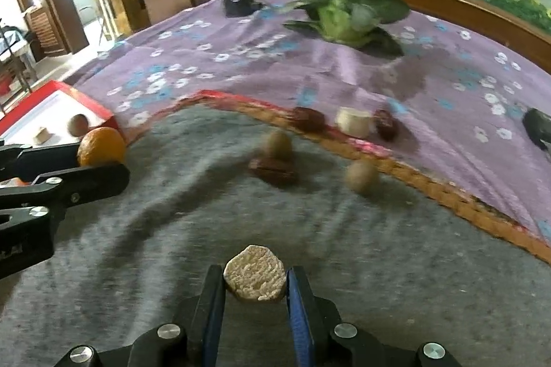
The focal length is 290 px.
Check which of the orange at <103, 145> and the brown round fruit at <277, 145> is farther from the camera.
the brown round fruit
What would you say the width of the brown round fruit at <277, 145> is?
1.9 centimeters
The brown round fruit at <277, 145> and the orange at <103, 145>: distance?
10.9 centimeters
